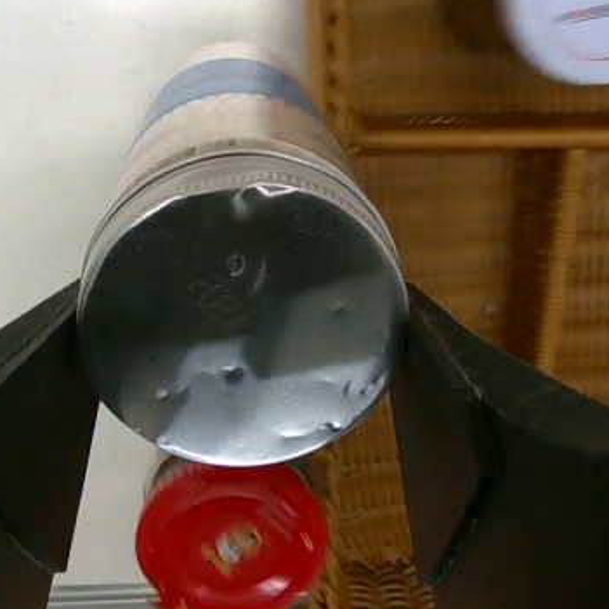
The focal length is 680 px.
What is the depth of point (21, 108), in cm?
31.1
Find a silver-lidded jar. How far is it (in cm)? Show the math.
Location: (243, 299)
Endpoints: (110, 207), (403, 330)
Size in pixels = √((403 - 110)² + (330 - 207)²) = 318 px
True size ≈ 5.6 cm
Depth = focal length · true size / size in pixels = 680 · 5.6 / 318 = 12.0 cm
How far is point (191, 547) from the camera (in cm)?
22.6
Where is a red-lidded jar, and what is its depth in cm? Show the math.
Location: (233, 542)
Endpoints: (136, 535), (326, 548)
Size in pixels = √((326 - 136)² + (548 - 535)²) = 190 px
True size ≈ 6.4 cm
Depth = focal length · true size / size in pixels = 680 · 6.4 / 190 = 22.9 cm
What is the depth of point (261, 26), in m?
0.304
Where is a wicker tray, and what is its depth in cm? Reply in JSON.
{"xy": [590, 226], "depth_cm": 33.6}
